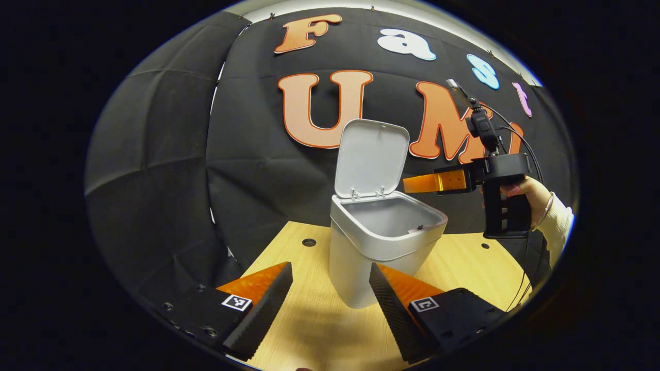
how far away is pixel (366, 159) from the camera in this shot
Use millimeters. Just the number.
384
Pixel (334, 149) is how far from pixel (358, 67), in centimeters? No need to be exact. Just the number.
36
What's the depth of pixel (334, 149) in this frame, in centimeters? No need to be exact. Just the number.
55
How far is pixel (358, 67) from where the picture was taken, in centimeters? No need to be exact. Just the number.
41
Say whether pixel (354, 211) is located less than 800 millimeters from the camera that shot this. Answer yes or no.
yes
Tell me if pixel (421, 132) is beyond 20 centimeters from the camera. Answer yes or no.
yes
